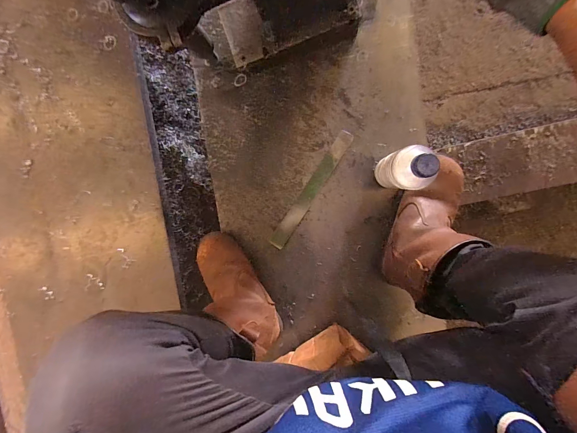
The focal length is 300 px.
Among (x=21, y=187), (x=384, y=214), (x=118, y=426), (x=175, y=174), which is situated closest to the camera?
(x=118, y=426)

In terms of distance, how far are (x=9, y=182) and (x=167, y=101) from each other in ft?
1.609

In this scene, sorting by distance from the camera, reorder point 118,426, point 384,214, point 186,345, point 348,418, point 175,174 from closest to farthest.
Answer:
point 118,426, point 348,418, point 186,345, point 384,214, point 175,174

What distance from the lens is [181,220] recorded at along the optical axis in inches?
40.37

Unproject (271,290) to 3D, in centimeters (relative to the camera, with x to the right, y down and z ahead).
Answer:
(-3.8, 16.3, 66.7)

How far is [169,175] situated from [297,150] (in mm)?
564

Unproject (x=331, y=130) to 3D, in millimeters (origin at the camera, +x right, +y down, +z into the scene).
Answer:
(89, -176, 617)

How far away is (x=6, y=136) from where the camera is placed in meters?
0.673

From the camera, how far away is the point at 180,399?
263mm

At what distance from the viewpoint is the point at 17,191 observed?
0.676 meters

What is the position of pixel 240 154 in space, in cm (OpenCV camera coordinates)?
(-10.3, -13.4, 64.7)

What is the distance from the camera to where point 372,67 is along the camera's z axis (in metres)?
0.592

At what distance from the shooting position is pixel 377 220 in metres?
0.620

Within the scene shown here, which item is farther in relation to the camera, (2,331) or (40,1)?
(2,331)

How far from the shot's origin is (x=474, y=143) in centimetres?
100.1

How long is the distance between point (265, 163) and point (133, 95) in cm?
31.5

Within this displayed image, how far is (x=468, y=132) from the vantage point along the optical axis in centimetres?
138.3

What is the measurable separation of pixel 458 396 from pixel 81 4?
911 millimetres

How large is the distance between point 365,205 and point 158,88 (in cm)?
79.1

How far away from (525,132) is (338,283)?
0.802m

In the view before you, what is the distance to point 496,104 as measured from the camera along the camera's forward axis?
4.383 feet

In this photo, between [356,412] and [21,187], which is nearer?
[356,412]

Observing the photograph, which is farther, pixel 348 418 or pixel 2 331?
pixel 2 331
